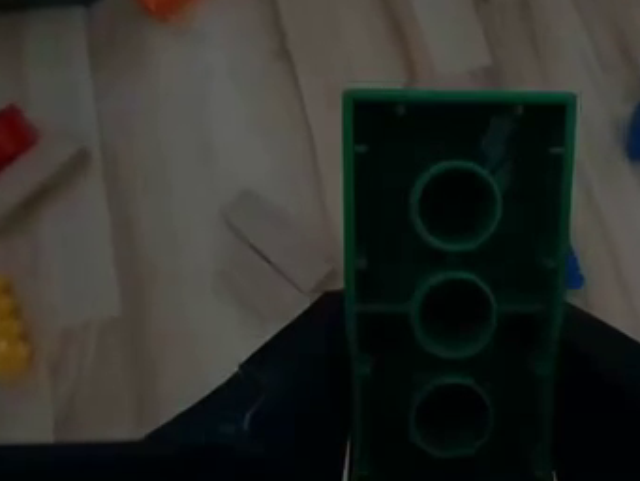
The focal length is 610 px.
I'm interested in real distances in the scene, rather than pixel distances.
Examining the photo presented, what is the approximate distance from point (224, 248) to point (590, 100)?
26.2cm

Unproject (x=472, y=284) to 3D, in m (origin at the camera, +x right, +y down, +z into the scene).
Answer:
(0.021, 0.006, 0.084)

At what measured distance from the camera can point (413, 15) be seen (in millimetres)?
427

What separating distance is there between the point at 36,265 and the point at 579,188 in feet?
1.140

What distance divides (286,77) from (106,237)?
6.23 inches

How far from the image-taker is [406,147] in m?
0.088

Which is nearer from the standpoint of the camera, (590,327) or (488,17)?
(590,327)

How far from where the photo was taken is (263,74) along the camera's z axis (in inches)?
16.78

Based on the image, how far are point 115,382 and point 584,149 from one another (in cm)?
32.6

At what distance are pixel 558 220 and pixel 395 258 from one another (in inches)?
0.94

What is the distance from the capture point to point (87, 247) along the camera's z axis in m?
0.403

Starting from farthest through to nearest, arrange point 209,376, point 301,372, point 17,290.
1. point 17,290
2. point 209,376
3. point 301,372

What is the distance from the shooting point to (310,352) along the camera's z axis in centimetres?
8.1

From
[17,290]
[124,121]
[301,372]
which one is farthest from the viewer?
[124,121]

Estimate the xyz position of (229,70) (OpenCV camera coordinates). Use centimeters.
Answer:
(-6.2, -11.9, 43.0)

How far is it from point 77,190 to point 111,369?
0.394 feet

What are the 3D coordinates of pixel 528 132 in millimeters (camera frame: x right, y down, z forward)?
(30, -15, 84)

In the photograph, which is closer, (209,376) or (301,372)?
(301,372)

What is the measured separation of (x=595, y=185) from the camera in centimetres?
37.5

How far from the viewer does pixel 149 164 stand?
41.5cm

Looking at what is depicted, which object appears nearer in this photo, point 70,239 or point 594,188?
point 594,188

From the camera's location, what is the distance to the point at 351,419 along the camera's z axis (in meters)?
0.097

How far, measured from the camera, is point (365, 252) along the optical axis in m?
0.090
